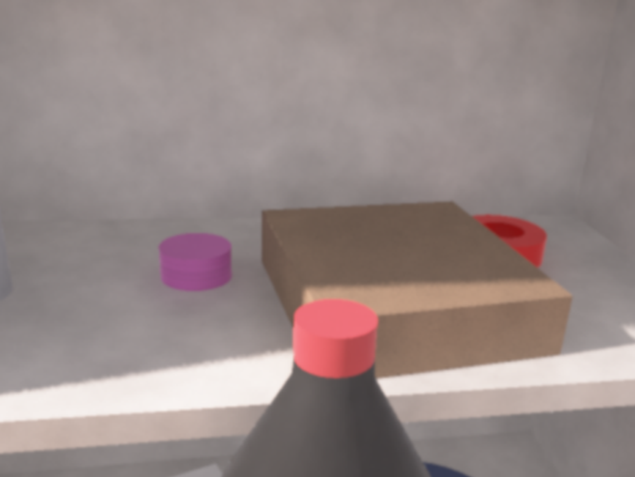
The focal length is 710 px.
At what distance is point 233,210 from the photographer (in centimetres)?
54.2

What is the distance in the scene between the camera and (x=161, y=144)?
51.6 centimetres

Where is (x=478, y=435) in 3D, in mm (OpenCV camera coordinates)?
(154, 189, 660)

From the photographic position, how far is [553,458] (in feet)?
2.032

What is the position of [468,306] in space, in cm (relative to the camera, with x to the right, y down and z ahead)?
(7.4, 3.3, 34.0)

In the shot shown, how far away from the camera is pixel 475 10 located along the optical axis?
511 millimetres

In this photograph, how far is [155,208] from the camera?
533 millimetres

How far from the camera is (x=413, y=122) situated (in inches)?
21.08

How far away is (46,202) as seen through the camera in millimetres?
521

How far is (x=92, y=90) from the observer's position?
0.497 meters

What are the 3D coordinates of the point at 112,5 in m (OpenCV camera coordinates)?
(-0.131, -0.149, 0.480)

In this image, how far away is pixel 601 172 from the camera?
0.543 meters
